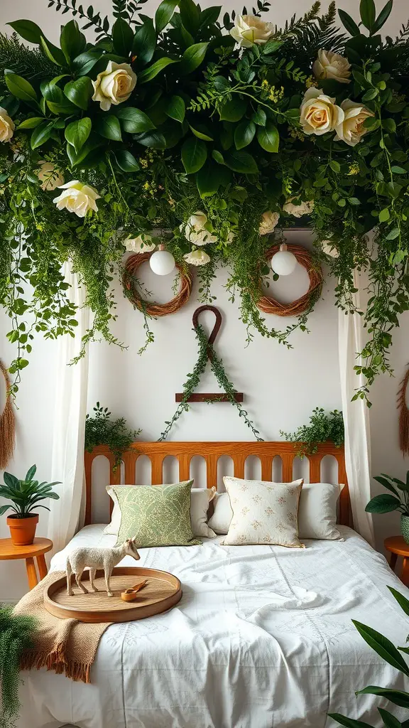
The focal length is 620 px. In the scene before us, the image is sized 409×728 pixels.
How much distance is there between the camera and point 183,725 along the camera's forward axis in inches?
85.7

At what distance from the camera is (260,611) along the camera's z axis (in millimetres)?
2557

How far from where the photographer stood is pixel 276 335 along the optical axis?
387 cm

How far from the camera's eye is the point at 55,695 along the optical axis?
2209 mm

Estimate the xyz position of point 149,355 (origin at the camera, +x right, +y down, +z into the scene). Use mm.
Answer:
(-375, -56, 4250)

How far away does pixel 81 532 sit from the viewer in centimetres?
390

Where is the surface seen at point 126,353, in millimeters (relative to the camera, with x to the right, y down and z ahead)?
(-535, -70, 4250)

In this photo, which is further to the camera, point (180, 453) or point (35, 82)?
point (180, 453)

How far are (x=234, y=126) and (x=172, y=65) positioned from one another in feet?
0.47

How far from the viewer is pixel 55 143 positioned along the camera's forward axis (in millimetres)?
1122

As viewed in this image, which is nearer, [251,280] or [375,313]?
[375,313]

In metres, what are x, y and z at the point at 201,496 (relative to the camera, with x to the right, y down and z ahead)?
(-0.02, 0.83, 3.90)

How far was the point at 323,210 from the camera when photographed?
1.22 meters

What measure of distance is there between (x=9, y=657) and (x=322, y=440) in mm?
2447

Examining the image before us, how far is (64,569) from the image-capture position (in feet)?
10.3

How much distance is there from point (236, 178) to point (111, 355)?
316 cm

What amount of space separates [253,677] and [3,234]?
178 cm

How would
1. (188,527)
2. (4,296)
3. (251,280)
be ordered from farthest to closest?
(188,527)
(251,280)
(4,296)

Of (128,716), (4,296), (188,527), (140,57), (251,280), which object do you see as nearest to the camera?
(140,57)

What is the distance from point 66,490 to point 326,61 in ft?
10.9

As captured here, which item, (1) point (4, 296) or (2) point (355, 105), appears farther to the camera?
(1) point (4, 296)

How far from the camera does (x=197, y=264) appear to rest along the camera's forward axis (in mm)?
3158

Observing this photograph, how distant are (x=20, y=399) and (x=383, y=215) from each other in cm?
352
